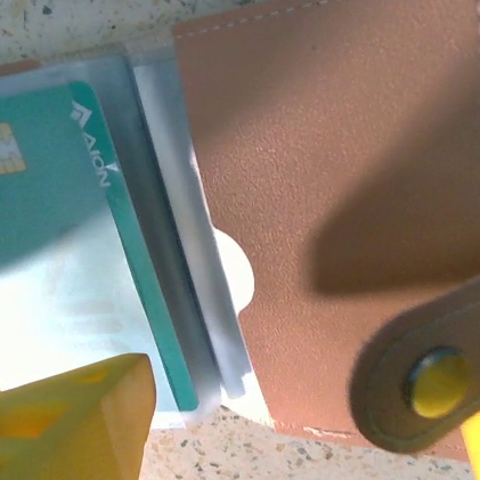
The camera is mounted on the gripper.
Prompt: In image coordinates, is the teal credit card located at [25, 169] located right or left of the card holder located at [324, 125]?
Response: Left.

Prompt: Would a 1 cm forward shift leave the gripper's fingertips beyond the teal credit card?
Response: No.

